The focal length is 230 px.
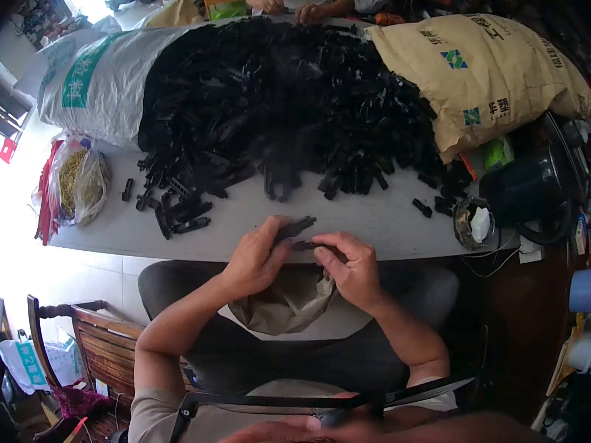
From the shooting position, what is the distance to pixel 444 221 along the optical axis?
1.362 feet

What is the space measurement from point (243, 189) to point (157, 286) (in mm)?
268

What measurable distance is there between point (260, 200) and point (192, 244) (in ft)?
0.496

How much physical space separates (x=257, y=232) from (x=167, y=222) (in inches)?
7.60

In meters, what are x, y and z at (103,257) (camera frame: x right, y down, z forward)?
(-0.974, 0.182, 0.835)

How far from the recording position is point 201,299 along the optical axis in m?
0.315

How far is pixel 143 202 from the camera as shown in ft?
1.259

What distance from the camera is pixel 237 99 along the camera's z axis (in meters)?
0.371

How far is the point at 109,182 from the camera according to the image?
1.278 feet

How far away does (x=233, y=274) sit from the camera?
12.30 inches

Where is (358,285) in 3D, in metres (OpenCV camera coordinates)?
(0.090, 0.091, 0.308)

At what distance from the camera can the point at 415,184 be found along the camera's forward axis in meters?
0.426

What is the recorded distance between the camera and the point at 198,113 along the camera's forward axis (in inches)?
14.42

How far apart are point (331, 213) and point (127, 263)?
3.374 ft

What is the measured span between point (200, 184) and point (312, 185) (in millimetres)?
208

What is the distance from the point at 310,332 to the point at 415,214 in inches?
13.91

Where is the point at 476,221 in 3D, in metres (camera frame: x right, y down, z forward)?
(0.396, 0.000, 0.380)

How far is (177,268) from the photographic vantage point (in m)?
0.457
